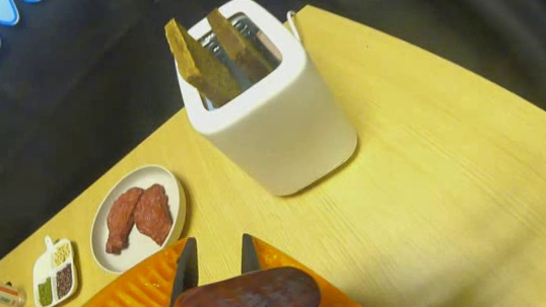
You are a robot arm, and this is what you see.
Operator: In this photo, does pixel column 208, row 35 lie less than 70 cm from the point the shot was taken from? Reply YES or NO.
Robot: YES
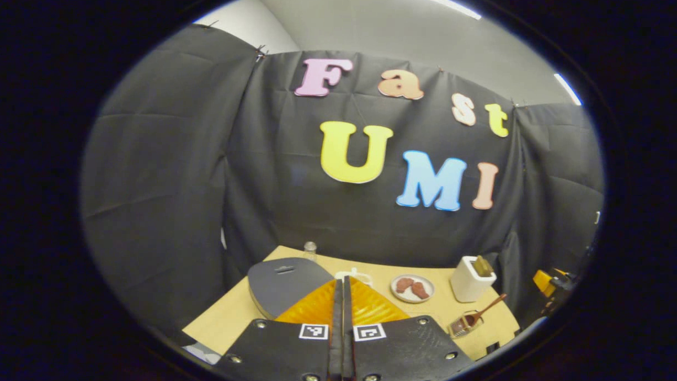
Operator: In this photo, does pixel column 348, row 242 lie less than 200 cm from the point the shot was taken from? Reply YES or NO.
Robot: YES
